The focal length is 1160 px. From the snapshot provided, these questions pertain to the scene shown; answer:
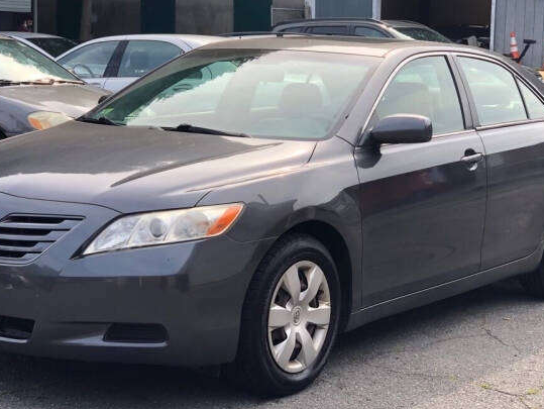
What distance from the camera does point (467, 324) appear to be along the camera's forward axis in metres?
6.38

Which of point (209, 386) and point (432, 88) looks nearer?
point (209, 386)

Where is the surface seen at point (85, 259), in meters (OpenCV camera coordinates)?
(-0.71, 0.21, 4.43)

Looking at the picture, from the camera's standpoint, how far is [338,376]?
17.4 feet

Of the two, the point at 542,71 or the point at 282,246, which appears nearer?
the point at 282,246

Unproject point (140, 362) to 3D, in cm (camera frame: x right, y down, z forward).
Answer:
(-52, 62, 457)

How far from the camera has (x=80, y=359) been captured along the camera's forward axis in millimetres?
4537

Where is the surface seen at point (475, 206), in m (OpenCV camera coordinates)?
(1.05, 0.01, 6.01)

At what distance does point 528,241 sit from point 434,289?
1005mm

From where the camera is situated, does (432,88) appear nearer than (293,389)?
No

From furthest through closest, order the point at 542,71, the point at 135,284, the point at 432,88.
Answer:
the point at 542,71 > the point at 432,88 > the point at 135,284

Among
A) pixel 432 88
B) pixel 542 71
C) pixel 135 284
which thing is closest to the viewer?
pixel 135 284

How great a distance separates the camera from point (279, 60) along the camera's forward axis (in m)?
6.02

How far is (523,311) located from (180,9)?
23.8 m

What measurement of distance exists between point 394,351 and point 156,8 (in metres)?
25.0

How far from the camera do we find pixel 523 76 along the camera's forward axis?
7002mm

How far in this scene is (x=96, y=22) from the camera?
3141cm

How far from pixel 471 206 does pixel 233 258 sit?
1.83 m

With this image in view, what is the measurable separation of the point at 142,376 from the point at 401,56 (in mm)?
2117

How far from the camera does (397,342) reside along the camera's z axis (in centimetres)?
594

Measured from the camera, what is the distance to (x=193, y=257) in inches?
176

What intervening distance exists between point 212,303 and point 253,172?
63cm

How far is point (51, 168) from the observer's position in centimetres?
488
